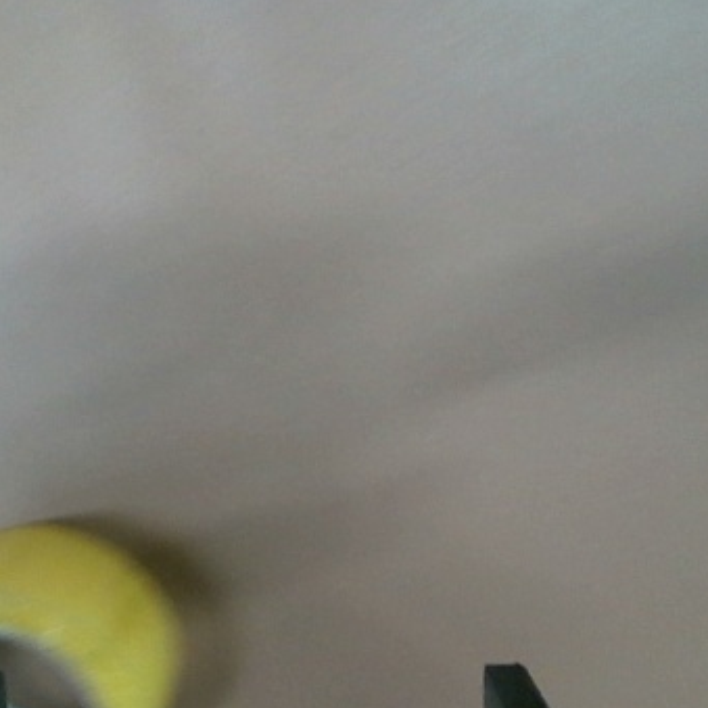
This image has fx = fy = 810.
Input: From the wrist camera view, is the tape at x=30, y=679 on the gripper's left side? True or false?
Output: True
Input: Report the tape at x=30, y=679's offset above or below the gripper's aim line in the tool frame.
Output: 2.9 inches down
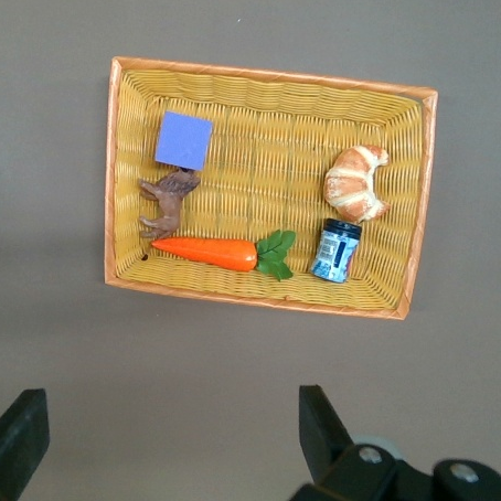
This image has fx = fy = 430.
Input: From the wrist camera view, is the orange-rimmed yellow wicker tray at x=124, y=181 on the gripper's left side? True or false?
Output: True
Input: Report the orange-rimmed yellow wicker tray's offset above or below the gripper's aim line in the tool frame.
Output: 3.4 inches up
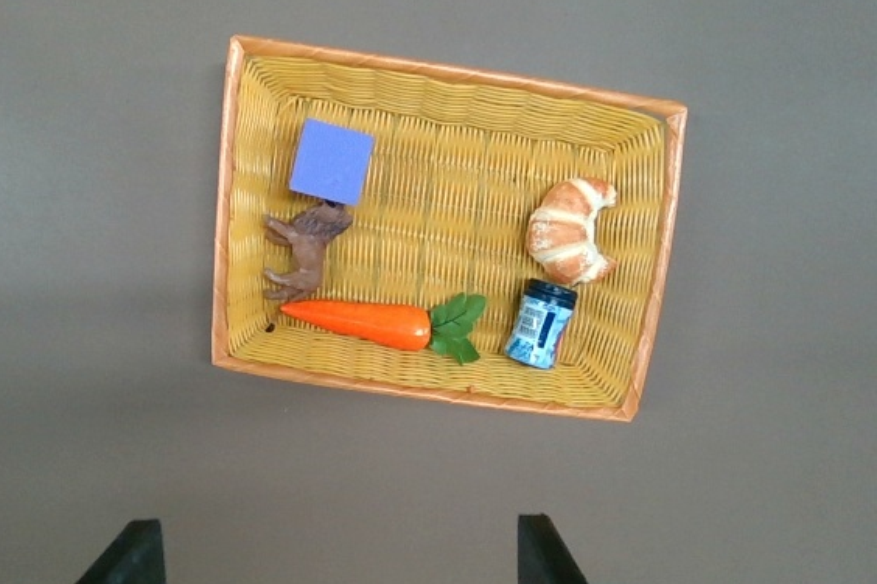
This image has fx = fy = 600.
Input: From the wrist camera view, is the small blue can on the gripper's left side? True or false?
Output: False
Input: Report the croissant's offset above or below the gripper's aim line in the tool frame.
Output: 3.3 inches up
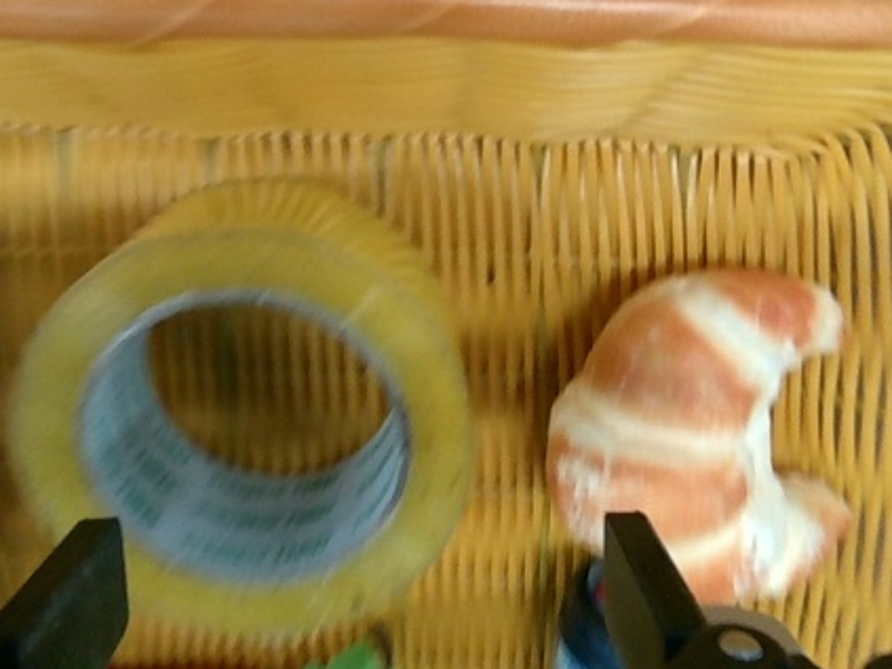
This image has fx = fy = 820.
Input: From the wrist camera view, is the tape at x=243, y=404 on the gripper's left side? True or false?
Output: True
